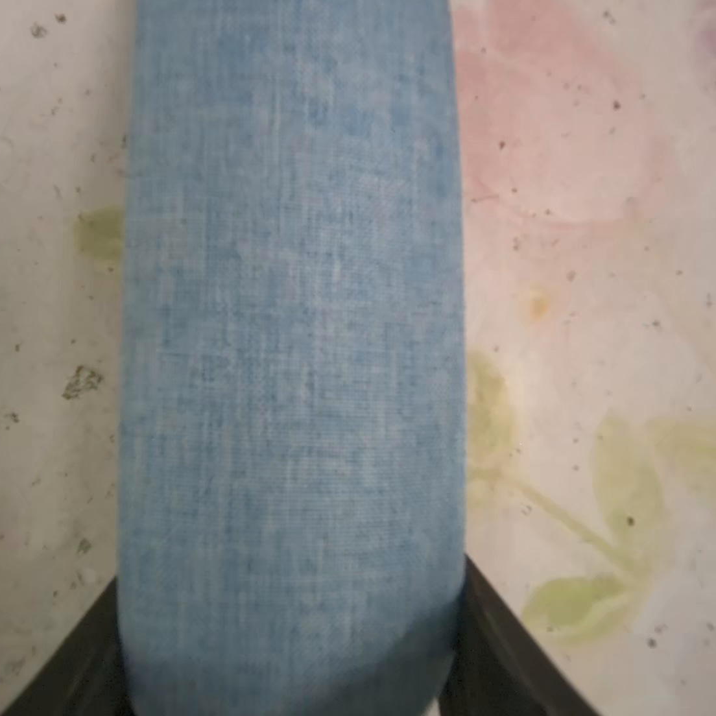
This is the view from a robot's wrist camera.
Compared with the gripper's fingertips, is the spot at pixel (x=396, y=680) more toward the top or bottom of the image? bottom
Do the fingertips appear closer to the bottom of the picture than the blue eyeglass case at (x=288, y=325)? yes
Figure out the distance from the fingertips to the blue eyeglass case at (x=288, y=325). about 58 mm
